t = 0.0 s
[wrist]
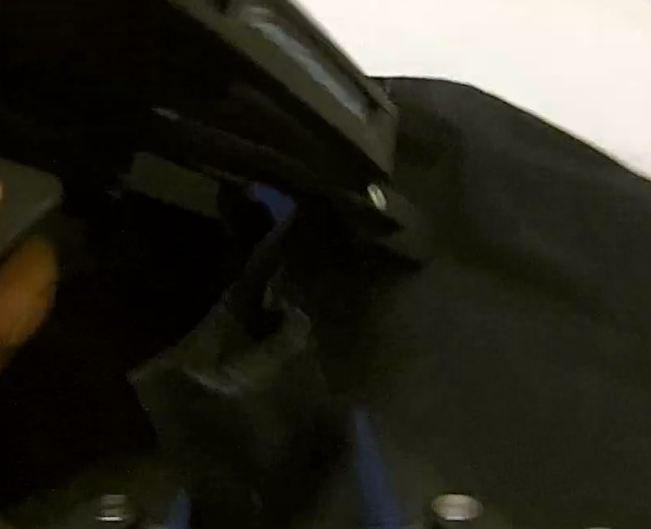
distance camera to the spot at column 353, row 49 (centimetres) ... 33.3
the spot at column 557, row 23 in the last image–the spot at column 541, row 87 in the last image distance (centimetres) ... 17.1
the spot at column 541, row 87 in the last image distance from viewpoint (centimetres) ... 31.1
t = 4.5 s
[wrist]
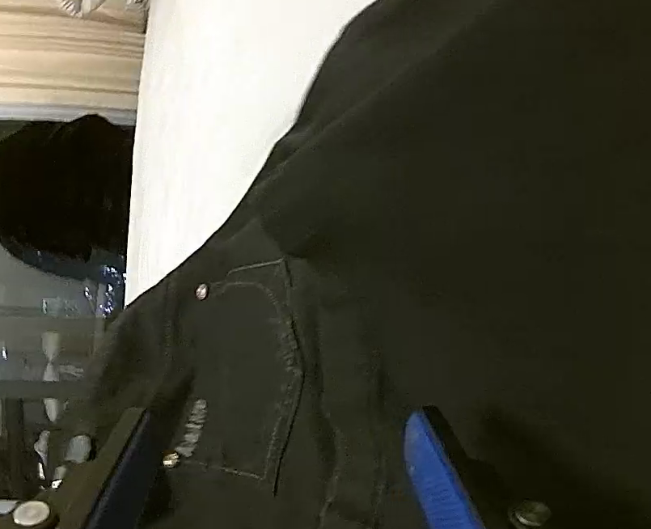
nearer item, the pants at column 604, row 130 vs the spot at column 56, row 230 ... pants at column 604, row 130
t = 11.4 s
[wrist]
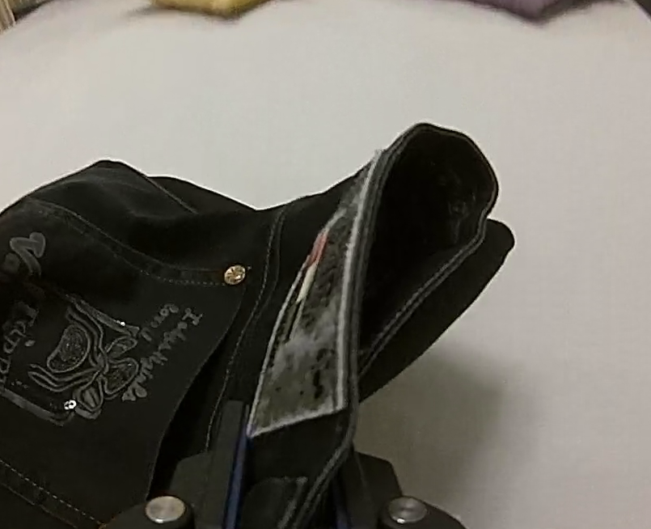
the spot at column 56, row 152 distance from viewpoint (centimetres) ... 48.0
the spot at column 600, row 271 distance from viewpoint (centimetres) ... 29.2
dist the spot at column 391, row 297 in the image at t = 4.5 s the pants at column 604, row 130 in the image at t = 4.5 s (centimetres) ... 8.7
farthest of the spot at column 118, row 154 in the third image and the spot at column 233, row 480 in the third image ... spot at column 118, row 154 in the third image
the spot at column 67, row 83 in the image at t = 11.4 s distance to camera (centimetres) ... 65.1
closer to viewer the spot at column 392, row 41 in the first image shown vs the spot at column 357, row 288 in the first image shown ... spot at column 357, row 288 in the first image shown
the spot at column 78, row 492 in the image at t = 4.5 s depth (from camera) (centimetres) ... 7.5
